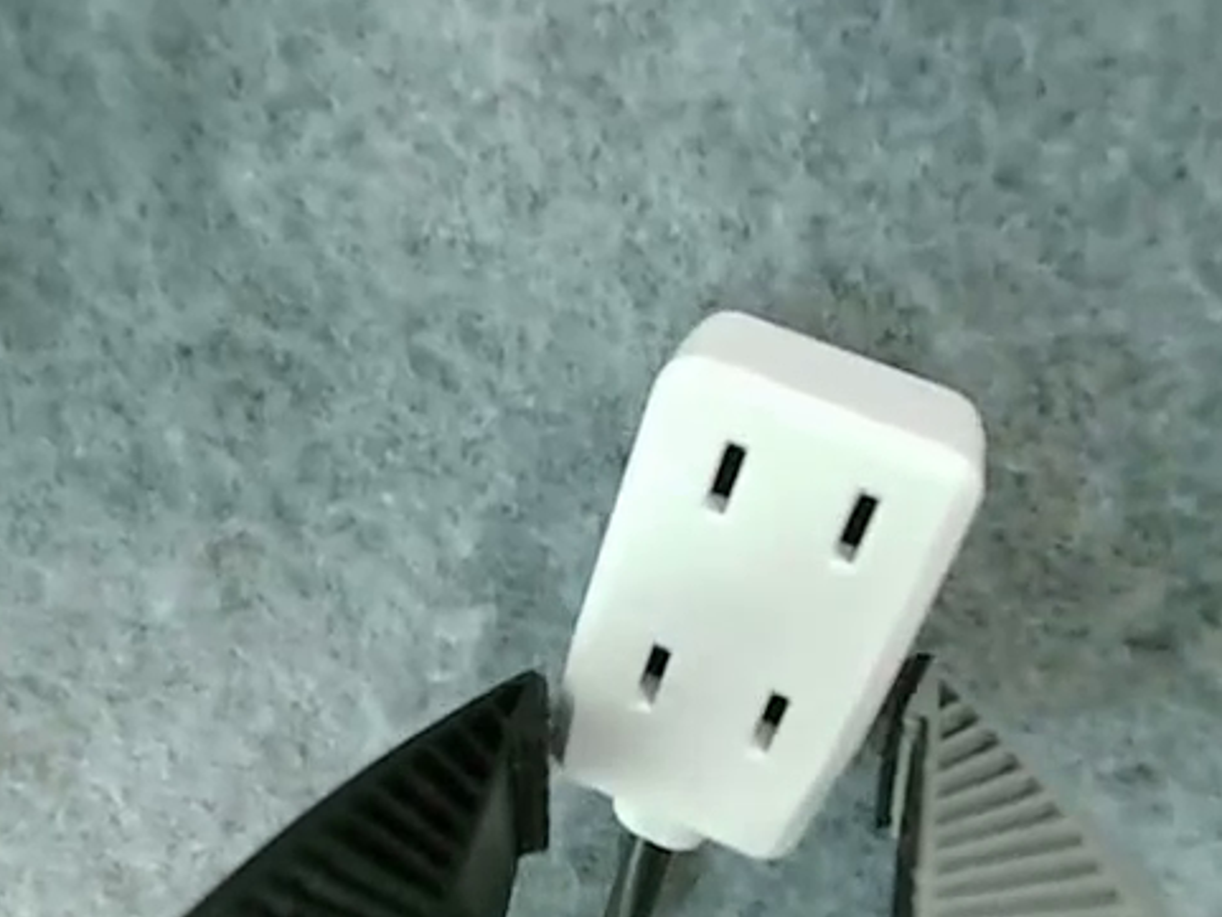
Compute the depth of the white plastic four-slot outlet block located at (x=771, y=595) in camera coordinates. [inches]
About 4.2 in.

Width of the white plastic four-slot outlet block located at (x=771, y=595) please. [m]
Somewhere near 0.030 m.

